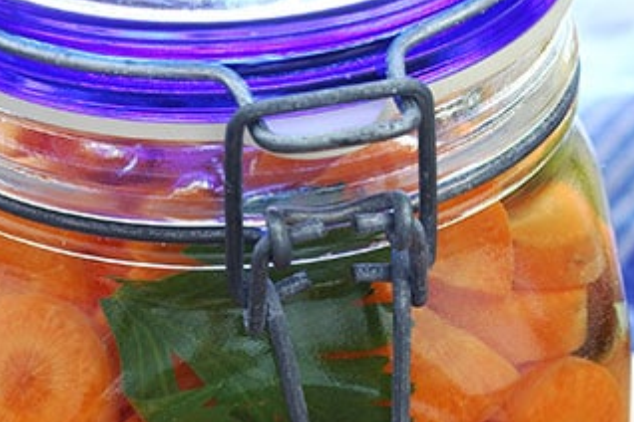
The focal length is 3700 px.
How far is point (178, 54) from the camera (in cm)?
48.9
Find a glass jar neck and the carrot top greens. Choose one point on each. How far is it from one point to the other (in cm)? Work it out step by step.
Glass jar neck: at (276, 146), depth ≈ 47.1 cm
Carrot top greens: at (244, 381), depth ≈ 50.9 cm
Gap across the image ≈ 3.0 cm
Depth gap = 50.9 - 47.1 = 3.8 cm
Straight-line distance = √(gap across the image² + depth gap²) = √(3.0² + 3.8²) = 4.8 cm
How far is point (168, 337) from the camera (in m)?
0.507
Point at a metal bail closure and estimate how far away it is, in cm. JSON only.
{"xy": [319, 225], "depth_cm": 48.9}
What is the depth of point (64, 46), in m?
0.494
